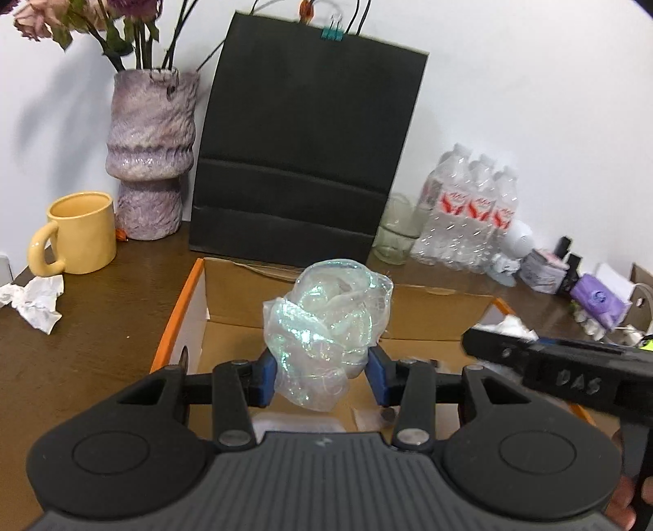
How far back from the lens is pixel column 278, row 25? 27.6 cm
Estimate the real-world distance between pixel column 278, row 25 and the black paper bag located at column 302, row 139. 15.6 cm
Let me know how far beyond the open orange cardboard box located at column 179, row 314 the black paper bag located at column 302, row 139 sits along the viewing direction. 16.2 cm
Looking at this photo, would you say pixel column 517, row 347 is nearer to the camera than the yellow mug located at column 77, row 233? yes
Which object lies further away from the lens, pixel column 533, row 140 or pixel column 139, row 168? pixel column 533, row 140
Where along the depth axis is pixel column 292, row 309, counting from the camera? 12.9 cm
